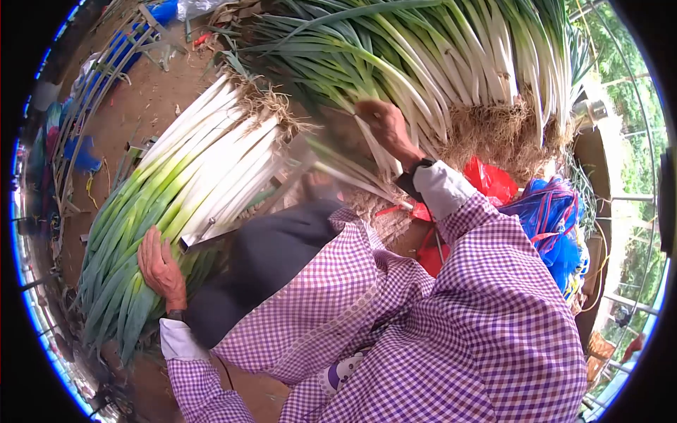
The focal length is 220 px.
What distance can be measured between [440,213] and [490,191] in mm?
498

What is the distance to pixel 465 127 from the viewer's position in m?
0.515

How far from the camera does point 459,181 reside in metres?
0.322

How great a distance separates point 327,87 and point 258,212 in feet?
1.629

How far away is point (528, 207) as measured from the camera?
0.530 metres

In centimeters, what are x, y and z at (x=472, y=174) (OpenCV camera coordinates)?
(44.4, -10.4, 65.9)

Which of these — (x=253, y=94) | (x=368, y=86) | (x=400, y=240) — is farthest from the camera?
(x=400, y=240)

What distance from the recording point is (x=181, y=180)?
351 millimetres

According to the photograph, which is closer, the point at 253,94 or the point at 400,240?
the point at 253,94

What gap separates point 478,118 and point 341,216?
441 millimetres

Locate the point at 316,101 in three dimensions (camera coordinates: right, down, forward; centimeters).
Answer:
(-10.5, -38.2, 73.6)

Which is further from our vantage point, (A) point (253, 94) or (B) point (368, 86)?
(B) point (368, 86)

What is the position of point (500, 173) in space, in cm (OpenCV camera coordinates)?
(60.9, -12.2, 68.2)

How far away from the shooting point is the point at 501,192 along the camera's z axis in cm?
67.1

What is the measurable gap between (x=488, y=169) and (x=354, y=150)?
1.720 feet

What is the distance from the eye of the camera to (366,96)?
0.589 meters

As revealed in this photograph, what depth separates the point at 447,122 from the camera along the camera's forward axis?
51.6cm

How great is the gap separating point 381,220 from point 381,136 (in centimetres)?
44.5

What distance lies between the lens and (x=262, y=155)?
391 millimetres

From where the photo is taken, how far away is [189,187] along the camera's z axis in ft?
1.146

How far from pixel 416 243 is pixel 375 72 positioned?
24.99 inches

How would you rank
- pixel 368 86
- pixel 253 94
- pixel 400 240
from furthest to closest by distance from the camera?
pixel 400 240
pixel 368 86
pixel 253 94
